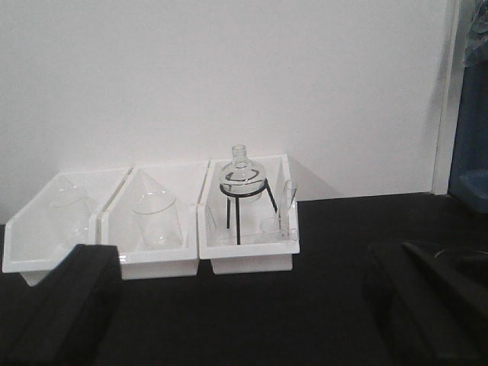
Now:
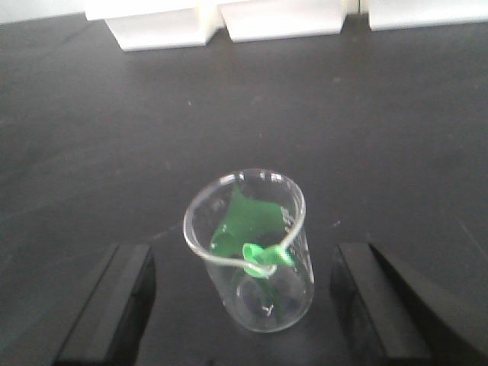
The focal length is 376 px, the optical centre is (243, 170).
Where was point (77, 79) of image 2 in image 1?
out of view
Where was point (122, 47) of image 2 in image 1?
[28, 283]
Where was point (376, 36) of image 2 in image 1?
[217, 280]
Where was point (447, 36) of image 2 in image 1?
[255, 284]
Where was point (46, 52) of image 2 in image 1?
out of view
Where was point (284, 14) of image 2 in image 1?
[158, 266]
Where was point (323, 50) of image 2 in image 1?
[185, 293]
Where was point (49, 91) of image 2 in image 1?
out of view
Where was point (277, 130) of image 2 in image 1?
out of view
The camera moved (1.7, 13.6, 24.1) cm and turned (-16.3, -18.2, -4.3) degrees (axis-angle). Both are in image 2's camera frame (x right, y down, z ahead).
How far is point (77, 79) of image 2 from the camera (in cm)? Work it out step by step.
Match in image 1: out of view, so can't triangulate
Depth by eye ≈ 46.8 cm
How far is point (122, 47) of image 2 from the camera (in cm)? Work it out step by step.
Match in image 1: (28, 283)
Lens distortion: small
Corrected for the turn = (28, 283) rotated by (16.3, 18.2, 4.3) degrees = (168, 156)
Disparity in y = 156 - 47 = 109 px
Pixels from centre = 156 - 170 = -14 px
Depth = (focal length · move down - pixels from centre · move ahead) / disparity = (376 · 13.6 - (-14) · 24.1) / 109 = (5113.6 - (-337.4)) / 109 = 5451 / 109 = 50.0 cm
